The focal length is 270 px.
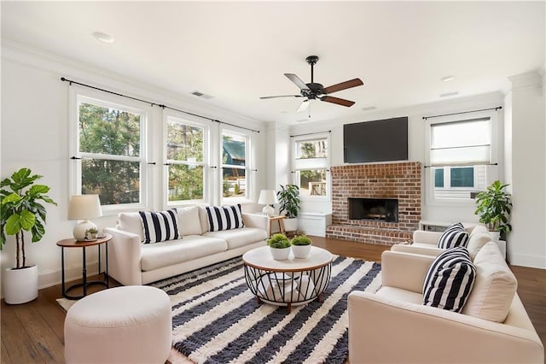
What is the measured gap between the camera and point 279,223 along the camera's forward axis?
5.43 meters

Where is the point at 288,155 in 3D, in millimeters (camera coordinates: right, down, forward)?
(402, -663, 6832)

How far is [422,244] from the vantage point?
10.5ft

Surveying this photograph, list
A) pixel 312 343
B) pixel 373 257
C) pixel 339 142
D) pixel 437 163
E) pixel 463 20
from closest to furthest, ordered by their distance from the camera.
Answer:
1. pixel 312 343
2. pixel 463 20
3. pixel 373 257
4. pixel 437 163
5. pixel 339 142

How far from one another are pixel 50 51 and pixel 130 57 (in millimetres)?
846

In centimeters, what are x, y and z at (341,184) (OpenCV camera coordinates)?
(155, 7, 607)

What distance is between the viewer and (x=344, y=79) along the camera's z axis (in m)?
3.76

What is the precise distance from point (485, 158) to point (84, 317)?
5.82m

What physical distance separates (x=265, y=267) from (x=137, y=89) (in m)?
3.23

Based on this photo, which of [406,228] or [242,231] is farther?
[406,228]

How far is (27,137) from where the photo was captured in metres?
2.95

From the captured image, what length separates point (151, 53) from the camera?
303cm

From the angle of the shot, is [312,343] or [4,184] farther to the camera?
[4,184]

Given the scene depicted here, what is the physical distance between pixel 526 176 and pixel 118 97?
5.89m

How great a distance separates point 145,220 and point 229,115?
112 inches

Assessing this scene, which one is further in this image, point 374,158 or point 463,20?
point 374,158

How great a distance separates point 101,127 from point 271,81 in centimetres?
243

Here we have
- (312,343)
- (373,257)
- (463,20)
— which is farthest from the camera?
(373,257)

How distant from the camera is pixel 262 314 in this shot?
7.90 ft

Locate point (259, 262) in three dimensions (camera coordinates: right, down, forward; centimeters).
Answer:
(-12, 76, 253)

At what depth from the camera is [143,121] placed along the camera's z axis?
4.09 metres

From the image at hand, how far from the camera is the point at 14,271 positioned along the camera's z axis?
8.55 ft

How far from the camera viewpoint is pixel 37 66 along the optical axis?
3025mm
